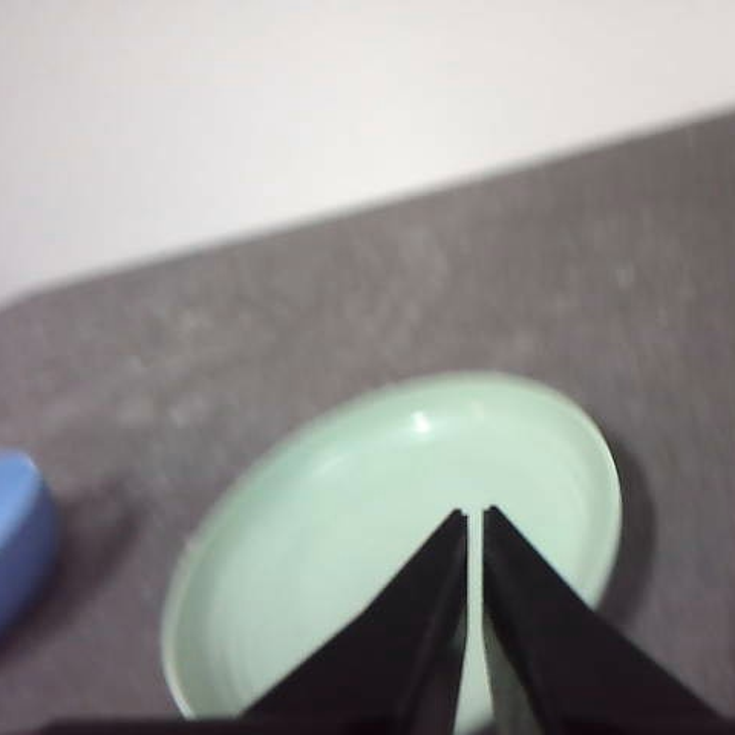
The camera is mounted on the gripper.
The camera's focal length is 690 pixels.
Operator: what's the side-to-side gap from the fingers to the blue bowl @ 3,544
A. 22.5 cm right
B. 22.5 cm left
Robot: B.
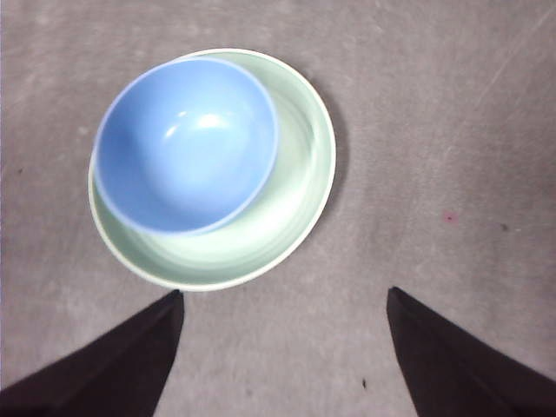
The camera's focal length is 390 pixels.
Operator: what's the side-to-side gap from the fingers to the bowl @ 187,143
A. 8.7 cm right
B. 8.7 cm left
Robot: B.
